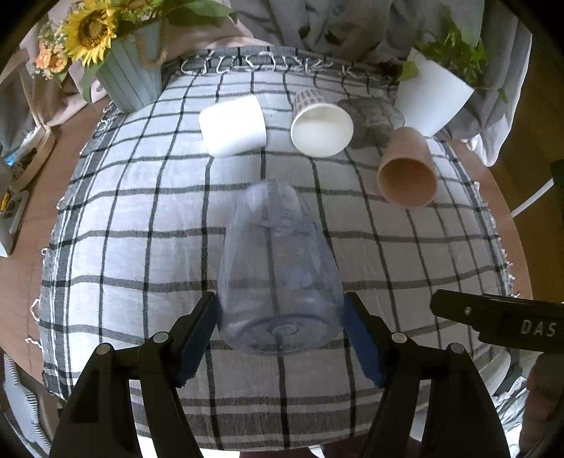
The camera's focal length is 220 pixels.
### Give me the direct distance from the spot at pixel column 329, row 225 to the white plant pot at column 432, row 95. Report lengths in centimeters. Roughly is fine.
32 centimetres

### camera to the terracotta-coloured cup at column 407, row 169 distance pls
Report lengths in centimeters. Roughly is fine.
24 centimetres

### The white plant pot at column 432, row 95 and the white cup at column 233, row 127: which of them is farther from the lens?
the white plant pot

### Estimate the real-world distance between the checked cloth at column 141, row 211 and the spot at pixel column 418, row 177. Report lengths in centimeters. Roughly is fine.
33 centimetres

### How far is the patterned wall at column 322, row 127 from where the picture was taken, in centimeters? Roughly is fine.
22 centimetres

